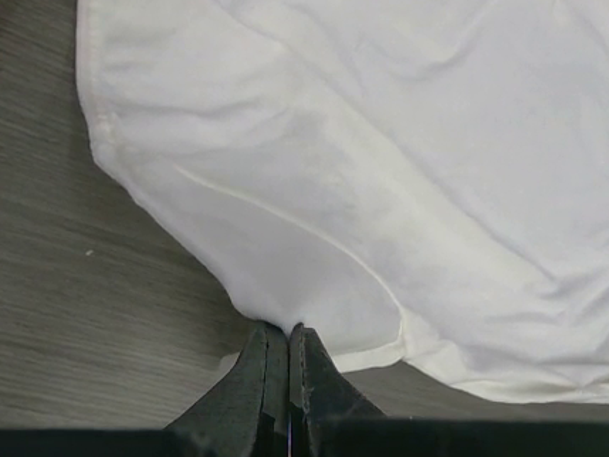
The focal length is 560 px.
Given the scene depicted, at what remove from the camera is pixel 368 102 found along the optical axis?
38.0 cm

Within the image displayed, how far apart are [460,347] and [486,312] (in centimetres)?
3.5

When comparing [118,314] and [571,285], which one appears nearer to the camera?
[118,314]

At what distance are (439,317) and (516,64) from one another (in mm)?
207

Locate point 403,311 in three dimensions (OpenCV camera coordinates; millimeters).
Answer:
(67, 57, 376)

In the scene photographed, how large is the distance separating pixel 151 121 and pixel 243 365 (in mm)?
235

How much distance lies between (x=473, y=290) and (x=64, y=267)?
0.913ft

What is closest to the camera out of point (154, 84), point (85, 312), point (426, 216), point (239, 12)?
point (85, 312)

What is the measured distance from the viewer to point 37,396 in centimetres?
28.1

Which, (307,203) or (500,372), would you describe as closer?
(307,203)

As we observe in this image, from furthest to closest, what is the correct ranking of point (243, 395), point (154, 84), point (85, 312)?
point (154, 84)
point (85, 312)
point (243, 395)

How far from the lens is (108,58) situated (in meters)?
0.309

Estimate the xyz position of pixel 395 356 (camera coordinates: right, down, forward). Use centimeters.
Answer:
(5.8, 8.3, 35.4)

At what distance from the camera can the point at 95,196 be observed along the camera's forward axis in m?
0.302

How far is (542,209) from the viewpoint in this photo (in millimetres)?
444

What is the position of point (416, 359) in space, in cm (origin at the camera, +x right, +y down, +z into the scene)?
(7.6, 8.9, 37.4)

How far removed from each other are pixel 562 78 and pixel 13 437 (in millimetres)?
505

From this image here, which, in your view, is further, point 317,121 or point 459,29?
point 459,29

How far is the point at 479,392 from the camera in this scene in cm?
40.2

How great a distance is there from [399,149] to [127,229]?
19.0 cm

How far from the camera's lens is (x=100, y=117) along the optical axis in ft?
0.989

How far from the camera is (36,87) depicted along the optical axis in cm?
29.4

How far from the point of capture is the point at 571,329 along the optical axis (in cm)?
45.0
